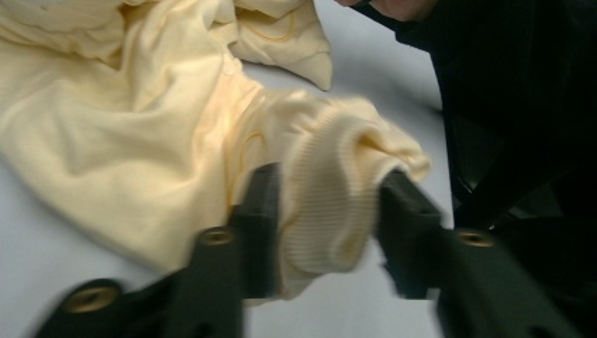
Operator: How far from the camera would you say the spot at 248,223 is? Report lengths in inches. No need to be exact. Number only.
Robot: 3
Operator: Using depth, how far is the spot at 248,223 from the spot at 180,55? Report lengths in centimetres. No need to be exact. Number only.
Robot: 14
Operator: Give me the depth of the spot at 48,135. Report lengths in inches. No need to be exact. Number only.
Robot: 6
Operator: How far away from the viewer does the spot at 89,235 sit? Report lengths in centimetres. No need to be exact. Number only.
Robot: 14
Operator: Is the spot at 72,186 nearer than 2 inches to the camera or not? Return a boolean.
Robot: False
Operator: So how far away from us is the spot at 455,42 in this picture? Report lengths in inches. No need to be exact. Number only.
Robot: 10
